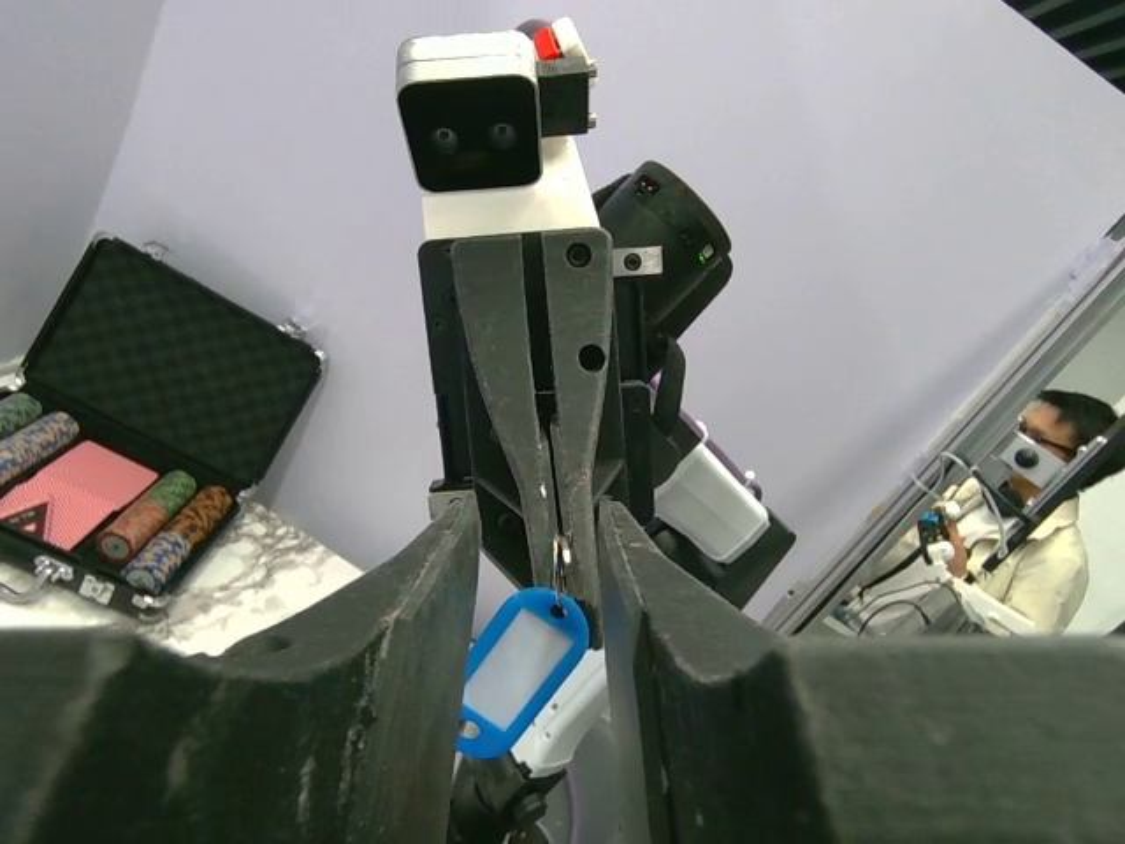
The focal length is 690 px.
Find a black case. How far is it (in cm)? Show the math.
Pixel: (166, 373)
Edge pixels: (22, 368), (247, 498)
Apparent size = √((247 - 22)² + (498 - 368)²) = 260 px
Real size ≈ 29.9 cm
Distance from the camera = focal length × real size / apparent size = 690 × 29.9 / 260 = 79.3 cm
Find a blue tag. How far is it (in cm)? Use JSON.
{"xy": [533, 642], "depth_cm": 15.6}
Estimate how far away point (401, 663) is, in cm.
8.0
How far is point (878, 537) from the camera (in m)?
0.828
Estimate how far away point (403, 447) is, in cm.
92.8
